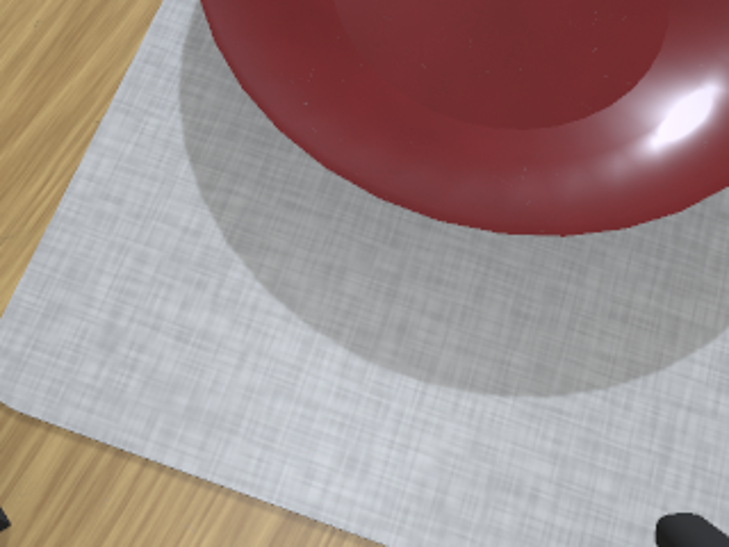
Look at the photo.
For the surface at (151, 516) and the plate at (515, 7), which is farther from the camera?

the plate at (515, 7)

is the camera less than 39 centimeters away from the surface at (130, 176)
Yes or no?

yes

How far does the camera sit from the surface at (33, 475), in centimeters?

around 21.3 centimeters

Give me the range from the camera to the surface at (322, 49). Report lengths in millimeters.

around 249 millimeters

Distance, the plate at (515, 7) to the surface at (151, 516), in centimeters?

around 16.5 centimeters

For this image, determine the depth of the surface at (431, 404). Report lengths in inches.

around 8.9 inches

